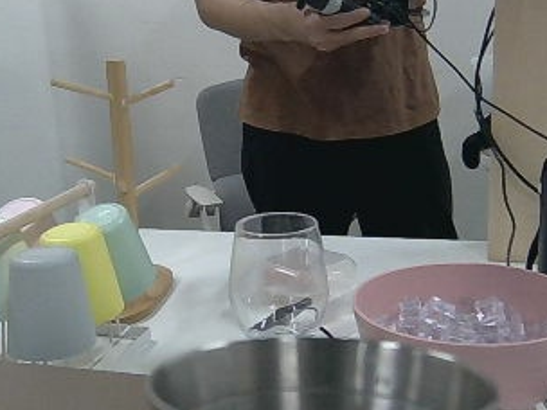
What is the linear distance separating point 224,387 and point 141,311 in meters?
0.746

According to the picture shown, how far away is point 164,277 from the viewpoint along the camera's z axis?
3.528ft

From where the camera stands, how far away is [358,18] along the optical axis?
1290 millimetres

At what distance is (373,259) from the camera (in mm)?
1138

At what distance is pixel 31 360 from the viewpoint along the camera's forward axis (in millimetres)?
677

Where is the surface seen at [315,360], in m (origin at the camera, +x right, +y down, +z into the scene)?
(0.012, 0.046, 0.245)

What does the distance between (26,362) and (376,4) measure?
0.822 meters

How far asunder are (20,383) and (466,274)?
431mm

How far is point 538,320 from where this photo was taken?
0.754 meters

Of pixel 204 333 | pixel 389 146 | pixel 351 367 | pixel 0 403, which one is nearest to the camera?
pixel 351 367

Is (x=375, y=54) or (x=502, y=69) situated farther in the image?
(x=375, y=54)

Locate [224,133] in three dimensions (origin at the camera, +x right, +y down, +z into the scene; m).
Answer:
(-0.131, -0.188, 2.213)

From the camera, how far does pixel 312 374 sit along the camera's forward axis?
0.801 feet

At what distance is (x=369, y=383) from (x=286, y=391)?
24 mm

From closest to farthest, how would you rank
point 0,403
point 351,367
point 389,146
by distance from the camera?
point 351,367
point 0,403
point 389,146

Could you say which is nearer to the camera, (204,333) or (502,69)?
(204,333)

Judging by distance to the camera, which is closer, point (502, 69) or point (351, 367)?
point (351, 367)

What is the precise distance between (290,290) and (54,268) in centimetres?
20.3

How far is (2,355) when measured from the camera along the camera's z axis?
0.696m

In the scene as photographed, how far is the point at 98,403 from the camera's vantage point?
1.799 feet

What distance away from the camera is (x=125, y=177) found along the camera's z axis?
41.54 inches

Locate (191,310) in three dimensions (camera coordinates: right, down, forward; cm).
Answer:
(-9.8, 12.5, 99.0)

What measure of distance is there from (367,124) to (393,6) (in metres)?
0.255
